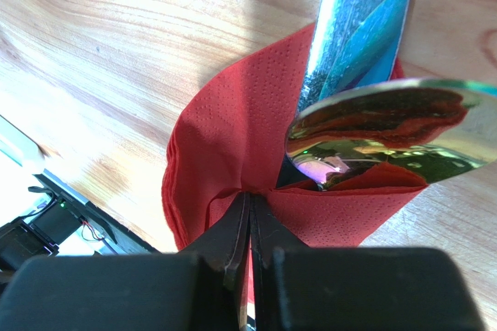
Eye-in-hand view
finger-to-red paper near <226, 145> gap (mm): 41
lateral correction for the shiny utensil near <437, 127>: right
